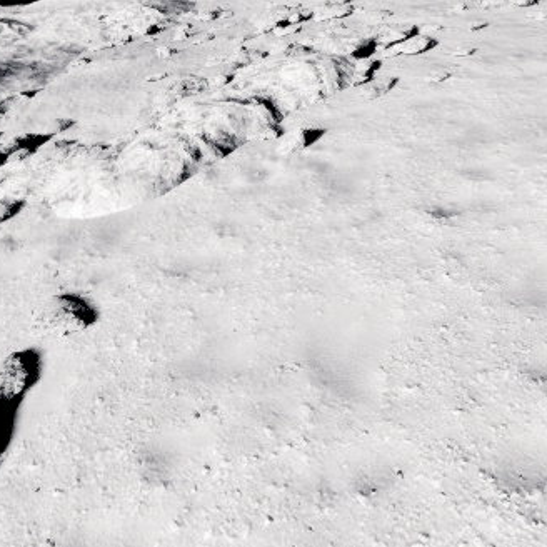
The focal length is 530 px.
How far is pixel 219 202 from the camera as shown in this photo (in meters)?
9.98

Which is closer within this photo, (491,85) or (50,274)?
(50,274)

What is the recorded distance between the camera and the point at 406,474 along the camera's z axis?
483cm

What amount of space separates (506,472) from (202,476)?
2.98 metres

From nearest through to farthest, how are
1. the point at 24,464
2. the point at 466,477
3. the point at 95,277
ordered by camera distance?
the point at 466,477
the point at 24,464
the point at 95,277

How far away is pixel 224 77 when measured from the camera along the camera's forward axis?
49.5ft

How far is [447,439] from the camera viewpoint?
16.2ft

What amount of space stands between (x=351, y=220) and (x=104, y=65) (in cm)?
1656

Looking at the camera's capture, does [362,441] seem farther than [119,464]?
No

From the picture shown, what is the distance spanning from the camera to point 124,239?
9914mm

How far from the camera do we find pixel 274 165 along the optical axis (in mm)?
10556

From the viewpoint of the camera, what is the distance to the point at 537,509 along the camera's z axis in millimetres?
4170

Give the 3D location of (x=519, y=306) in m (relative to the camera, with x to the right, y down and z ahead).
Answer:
(2.88, 0.38, 5.83)

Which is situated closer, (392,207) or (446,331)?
(446,331)

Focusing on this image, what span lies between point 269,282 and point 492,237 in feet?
10.4

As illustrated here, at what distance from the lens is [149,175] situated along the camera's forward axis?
35.8ft

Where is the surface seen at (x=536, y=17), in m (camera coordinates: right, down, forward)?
(7.22, -7.09, 13.52)

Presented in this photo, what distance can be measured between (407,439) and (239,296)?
3388 millimetres

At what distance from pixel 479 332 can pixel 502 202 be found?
2.61m

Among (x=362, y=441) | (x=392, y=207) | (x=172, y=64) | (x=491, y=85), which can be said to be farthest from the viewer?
(x=172, y=64)

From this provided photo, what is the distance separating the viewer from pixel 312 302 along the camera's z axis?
7.07 m

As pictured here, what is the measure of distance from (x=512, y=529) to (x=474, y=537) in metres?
0.32

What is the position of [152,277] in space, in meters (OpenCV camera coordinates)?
(-1.76, 0.06, 8.69)
